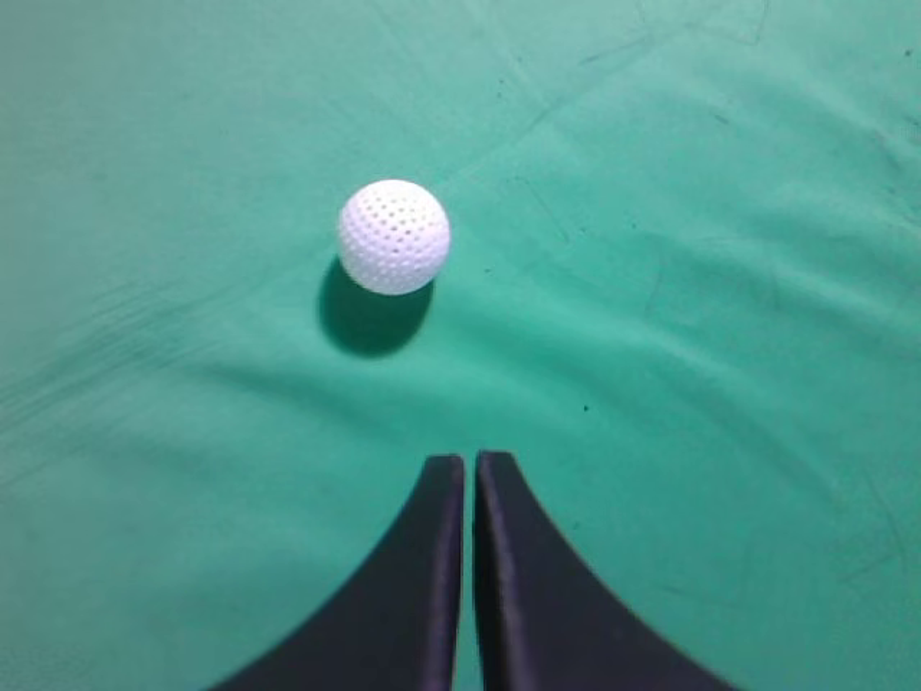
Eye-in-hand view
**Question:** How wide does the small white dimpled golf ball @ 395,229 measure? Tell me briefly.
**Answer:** The true width of the small white dimpled golf ball @ 395,229 is 0.038 m.

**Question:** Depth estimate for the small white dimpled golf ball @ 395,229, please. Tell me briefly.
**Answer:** The small white dimpled golf ball @ 395,229 appears at a camera distance of 0.234 m.

